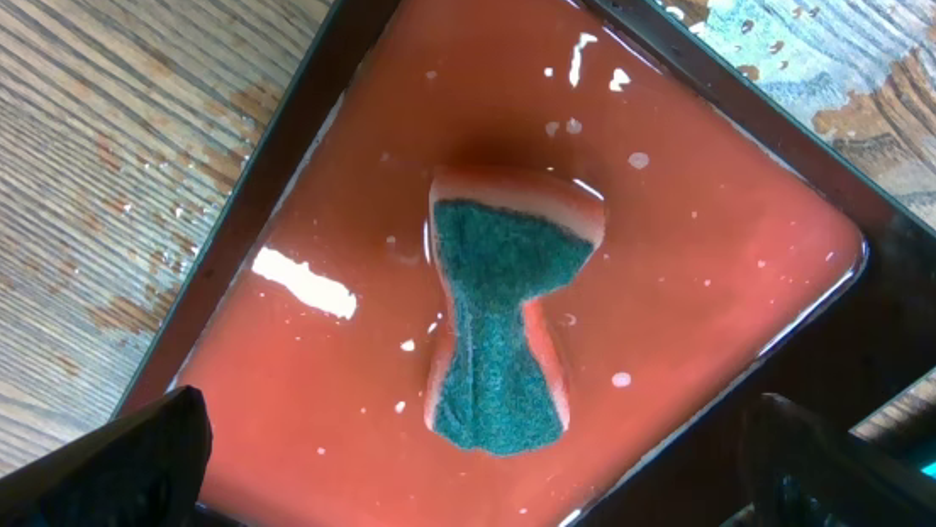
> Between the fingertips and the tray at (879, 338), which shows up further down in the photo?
the fingertips
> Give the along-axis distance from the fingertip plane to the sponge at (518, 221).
6.7 centimeters
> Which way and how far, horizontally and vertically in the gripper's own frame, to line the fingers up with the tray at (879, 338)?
12.5 centimeters right; 3.4 centimeters down
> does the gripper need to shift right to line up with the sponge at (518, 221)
yes
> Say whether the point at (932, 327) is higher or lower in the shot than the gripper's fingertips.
higher
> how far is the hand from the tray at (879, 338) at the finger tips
14.5 centimeters
